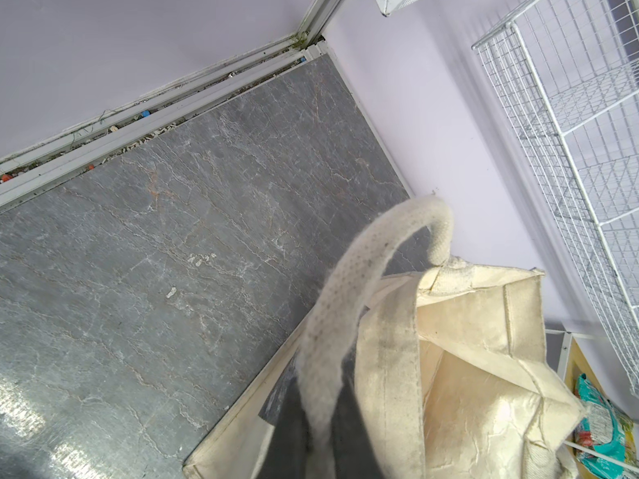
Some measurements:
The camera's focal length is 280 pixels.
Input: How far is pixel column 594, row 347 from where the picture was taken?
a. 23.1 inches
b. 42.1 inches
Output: a
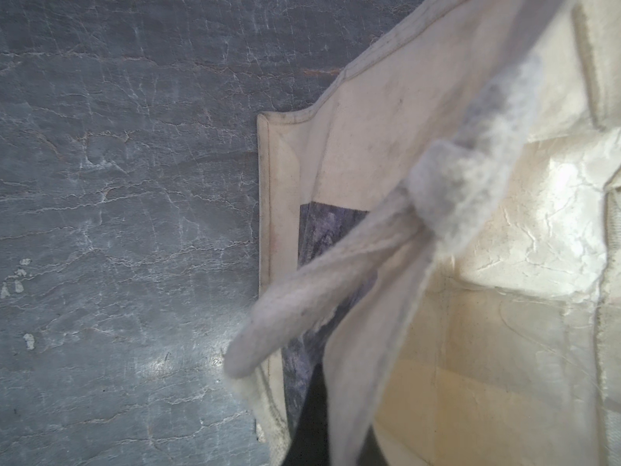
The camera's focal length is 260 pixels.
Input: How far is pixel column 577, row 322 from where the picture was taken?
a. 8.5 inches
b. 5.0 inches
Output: a
